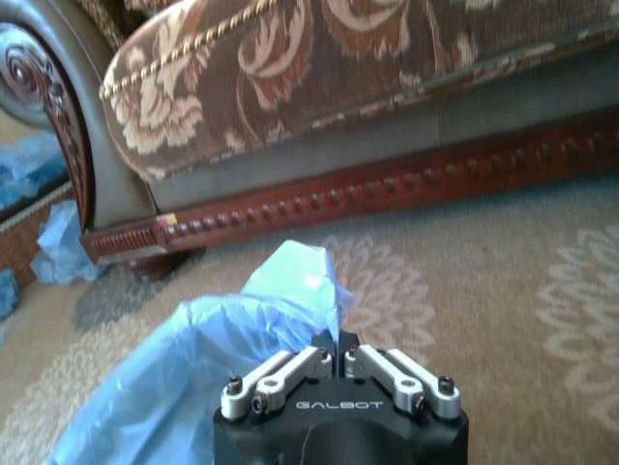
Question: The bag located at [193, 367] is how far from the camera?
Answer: The range from the camera to the bag located at [193, 367] is 10.5 inches.

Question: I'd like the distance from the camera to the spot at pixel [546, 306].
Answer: The distance between the lens and the spot at pixel [546, 306] is 19.6 inches.

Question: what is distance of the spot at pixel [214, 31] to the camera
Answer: Along the camera's viewing axis, the spot at pixel [214, 31] is 20.6 inches out.

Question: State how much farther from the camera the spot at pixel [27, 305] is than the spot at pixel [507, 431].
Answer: The spot at pixel [27, 305] sits deeper in the scene than the spot at pixel [507, 431], by 25.5 inches.

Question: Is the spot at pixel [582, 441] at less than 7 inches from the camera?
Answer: no

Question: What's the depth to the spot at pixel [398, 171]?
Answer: Relative to the camera, the spot at pixel [398, 171] sits at a depth of 24.7 inches.

